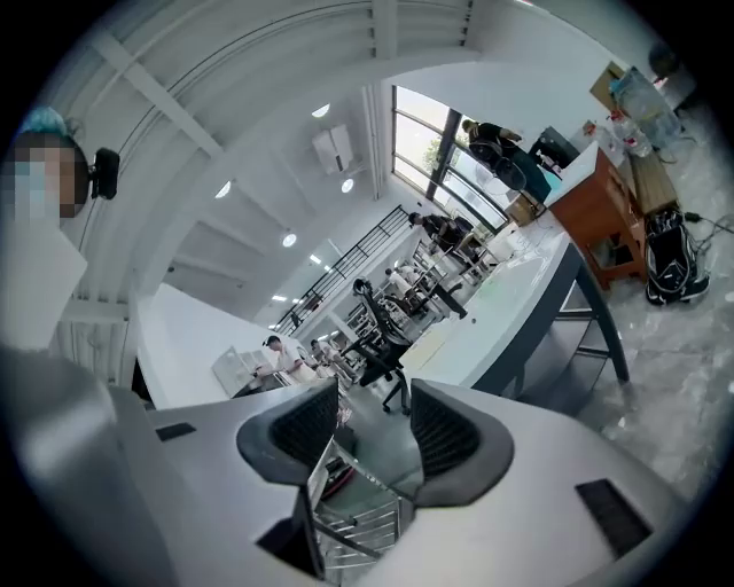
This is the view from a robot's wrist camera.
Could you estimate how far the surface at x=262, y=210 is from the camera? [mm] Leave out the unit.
4872

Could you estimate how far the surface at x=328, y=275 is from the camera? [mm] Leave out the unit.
7147

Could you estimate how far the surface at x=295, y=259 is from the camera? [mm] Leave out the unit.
6796

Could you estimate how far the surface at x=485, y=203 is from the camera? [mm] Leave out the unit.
3984

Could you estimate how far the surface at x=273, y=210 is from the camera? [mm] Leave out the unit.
5123

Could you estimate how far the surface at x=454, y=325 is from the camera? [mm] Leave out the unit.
669

